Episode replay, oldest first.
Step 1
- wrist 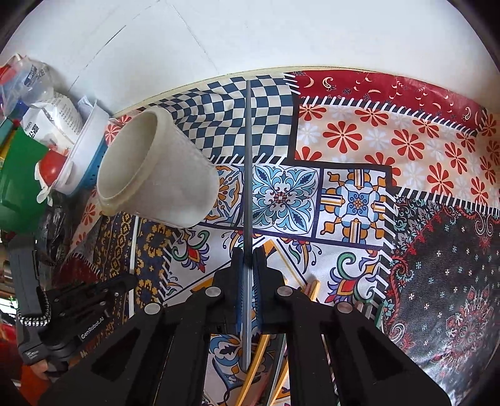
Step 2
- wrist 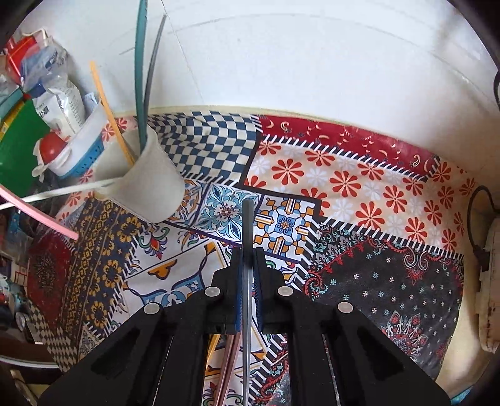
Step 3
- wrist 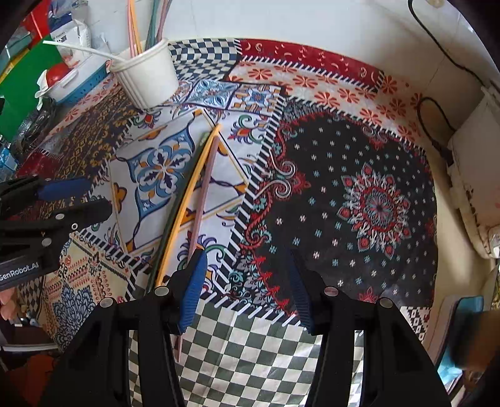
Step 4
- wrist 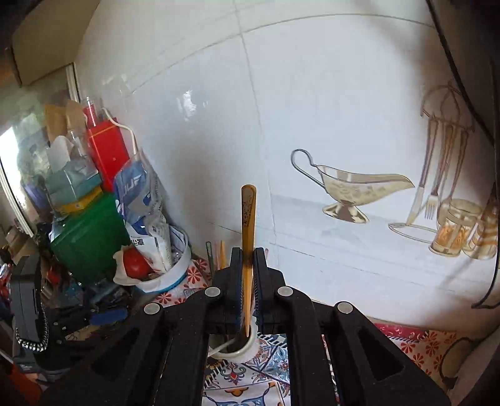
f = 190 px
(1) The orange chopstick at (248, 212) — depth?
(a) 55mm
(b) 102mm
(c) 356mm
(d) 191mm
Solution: (b)
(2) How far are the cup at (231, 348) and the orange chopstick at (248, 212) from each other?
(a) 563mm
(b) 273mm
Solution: (b)
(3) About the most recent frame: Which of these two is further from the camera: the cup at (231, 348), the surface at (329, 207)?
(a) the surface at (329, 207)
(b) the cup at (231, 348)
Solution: (b)
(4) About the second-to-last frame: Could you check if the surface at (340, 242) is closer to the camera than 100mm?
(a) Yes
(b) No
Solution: (b)
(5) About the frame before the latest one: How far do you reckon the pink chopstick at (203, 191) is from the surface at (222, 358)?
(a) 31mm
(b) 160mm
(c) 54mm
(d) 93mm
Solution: (b)
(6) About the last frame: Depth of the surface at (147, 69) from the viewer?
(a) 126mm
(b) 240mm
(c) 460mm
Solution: (b)
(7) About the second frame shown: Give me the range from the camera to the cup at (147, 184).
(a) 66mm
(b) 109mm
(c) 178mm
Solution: (c)
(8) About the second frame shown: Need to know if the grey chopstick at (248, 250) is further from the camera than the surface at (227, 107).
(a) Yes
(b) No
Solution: (b)
